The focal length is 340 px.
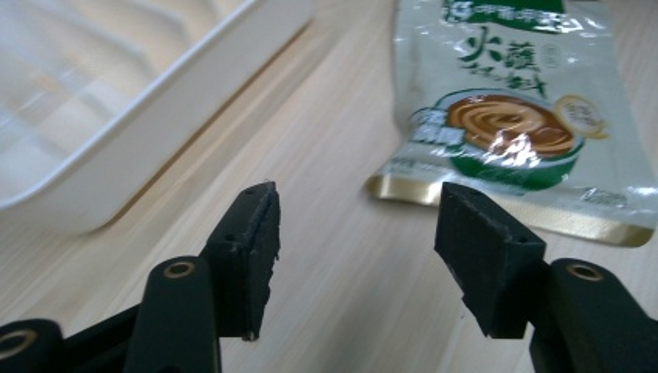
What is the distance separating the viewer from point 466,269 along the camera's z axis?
86 mm

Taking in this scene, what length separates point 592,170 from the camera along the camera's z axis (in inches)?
5.99

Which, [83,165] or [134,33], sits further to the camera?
[134,33]

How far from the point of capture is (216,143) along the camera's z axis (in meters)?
0.201

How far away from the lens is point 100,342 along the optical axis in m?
0.061

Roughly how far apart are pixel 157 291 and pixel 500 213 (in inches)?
2.99

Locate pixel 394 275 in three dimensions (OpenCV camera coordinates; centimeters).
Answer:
(3.0, 4.0, 15.2)

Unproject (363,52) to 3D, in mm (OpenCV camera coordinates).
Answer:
(23, -90, 225)

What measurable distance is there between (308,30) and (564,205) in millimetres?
194

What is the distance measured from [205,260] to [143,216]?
135 mm

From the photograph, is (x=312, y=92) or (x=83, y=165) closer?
(x=83, y=165)

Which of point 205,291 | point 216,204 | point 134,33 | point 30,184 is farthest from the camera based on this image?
point 134,33

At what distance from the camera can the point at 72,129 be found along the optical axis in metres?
0.222

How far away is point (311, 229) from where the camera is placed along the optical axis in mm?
168

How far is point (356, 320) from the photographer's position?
0.474ft

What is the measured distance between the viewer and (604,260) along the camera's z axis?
144mm

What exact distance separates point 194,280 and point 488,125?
0.149 metres

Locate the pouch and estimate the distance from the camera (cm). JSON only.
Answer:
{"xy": [512, 117], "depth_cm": 16.3}
